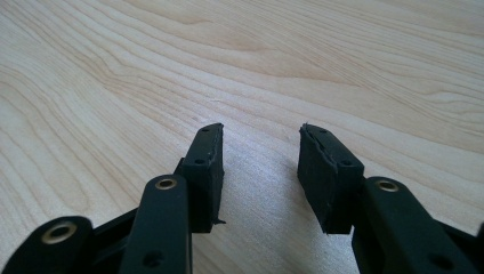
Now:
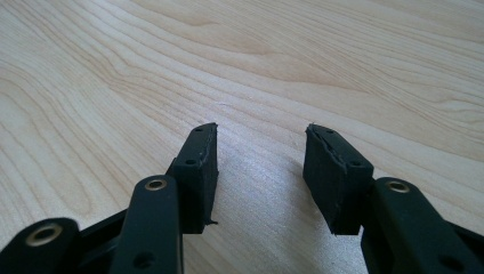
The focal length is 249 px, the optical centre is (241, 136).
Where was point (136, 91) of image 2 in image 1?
[131, 90]
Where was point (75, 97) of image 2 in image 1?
[71, 97]
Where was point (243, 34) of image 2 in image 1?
[236, 32]
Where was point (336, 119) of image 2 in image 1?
[328, 113]
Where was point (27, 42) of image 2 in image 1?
[22, 44]
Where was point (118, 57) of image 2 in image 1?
[112, 57]
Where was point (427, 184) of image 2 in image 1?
[417, 174]
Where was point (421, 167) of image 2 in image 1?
[412, 157]
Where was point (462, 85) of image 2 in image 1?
[452, 76]
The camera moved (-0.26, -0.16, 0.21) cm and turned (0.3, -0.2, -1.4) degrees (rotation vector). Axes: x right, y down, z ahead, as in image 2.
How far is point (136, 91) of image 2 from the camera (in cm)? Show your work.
Same point in image 1: (131, 90)
Lens distortion: small
With the camera's turn undone = (131, 90) rotated by (-0.3, 0.2, 1.4) degrees = (133, 89)
Disparity in x = 133 − 136 = -3 px, too small to triangulate
Depth ≈ 13.6 cm
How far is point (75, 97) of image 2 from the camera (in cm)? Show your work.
Same point in image 1: (71, 97)
Lens distortion: small
With the camera's turn undone = (71, 97) rotated by (-0.3, 0.2, 1.4) degrees = (73, 94)
Disparity in y = 94 − 97 = -3 px, too small to triangulate
Depth ≈ 13.3 cm
